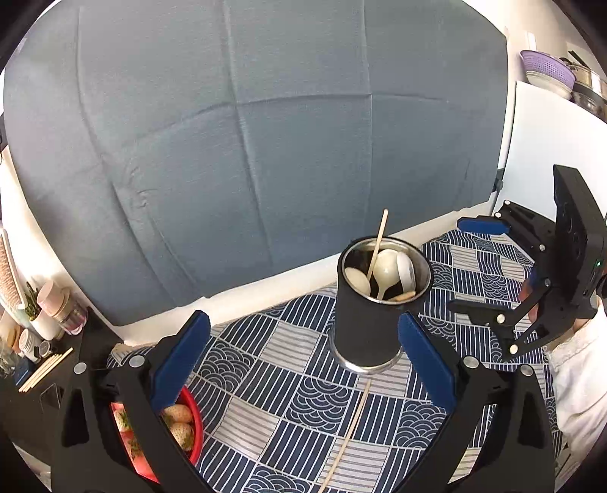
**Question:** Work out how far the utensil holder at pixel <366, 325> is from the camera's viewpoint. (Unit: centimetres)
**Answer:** 22.5 cm

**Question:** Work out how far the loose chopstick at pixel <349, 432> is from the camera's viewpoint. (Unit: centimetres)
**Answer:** 22.1 cm

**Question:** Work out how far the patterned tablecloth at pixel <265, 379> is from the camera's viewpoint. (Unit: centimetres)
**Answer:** 29.2 cm

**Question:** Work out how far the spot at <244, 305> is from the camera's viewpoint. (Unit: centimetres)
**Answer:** 39.9 cm

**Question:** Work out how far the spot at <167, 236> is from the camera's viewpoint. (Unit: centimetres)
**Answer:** 30.8 cm

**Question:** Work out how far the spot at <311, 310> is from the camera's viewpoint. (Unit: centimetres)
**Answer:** 38.1 cm

